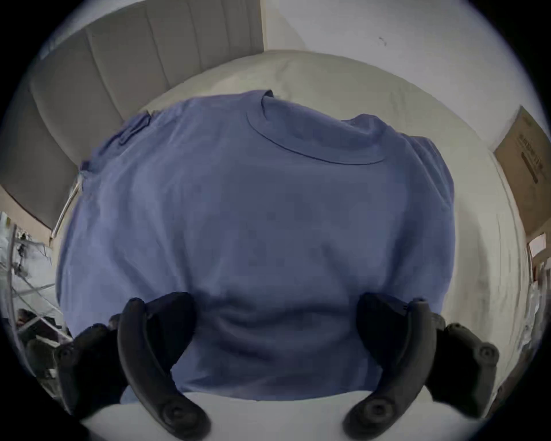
Of pixel x=210, y=160 and pixel x=395, y=123, the more remote from the camera is pixel x=395, y=123.
Of pixel x=279, y=89 and pixel x=393, y=224, the more remote from the camera is pixel x=279, y=89.
From pixel x=210, y=160 to pixel x=279, y=89 it is 18.6cm.
